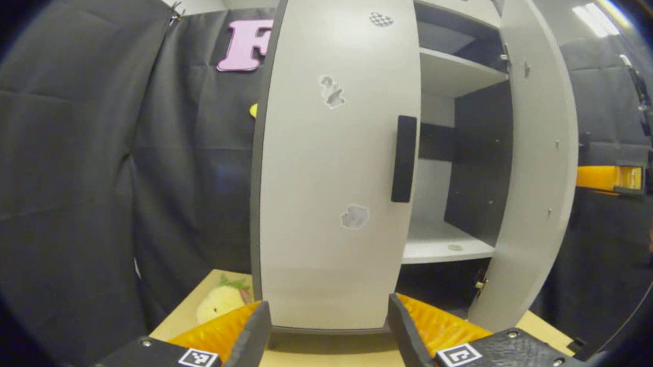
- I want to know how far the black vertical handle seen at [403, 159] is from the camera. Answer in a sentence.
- The black vertical handle seen at [403, 159] sits about 0.354 m away.
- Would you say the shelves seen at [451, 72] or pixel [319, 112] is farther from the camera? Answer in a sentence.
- The shelves seen at [451, 72] are further.
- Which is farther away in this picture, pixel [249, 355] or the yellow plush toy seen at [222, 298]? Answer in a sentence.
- The yellow plush toy seen at [222, 298] sits farther back.
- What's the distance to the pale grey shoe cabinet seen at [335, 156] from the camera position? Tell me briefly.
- Roughly 0.391 m.
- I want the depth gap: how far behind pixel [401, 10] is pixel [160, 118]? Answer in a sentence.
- Pixel [160, 118] is 0.466 m farther back.
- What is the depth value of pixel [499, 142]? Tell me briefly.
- Around 0.460 m.
